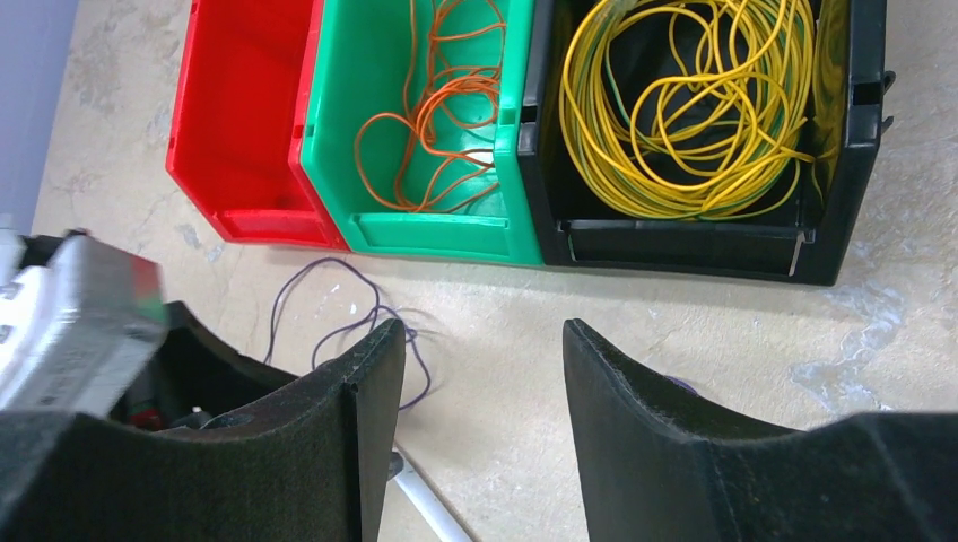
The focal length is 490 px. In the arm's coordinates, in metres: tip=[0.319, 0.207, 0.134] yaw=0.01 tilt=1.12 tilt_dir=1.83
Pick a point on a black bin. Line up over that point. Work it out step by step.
Black bin: pixel (786, 245)
Where the gripper would land: (591, 342)
Gap right in the image ~ 0.089 m
Gap up in the image ~ 0.034 m
Image right, in the arm's axes = (cos(yaw), sin(yaw)) = (cos(0.01), sin(0.01)) = (1.000, 0.010)
Image up, in the arm's axes = (-sin(yaw), cos(yaw)) = (-0.010, 1.000)
Move = gap right * image right + gap up * image up = 0.089 * (1.000, 0.010) + 0.034 * (-0.010, 1.000) = (0.089, 0.035) m
New position = tip + move = (0.319, 0.207) + (0.089, 0.035) = (0.408, 0.242) m
Distance to move = sqrt(0.089**2 + 0.035**2) = 0.096 m
Already lined up (within 0.02 m)? 0.096 >= 0.02, so no
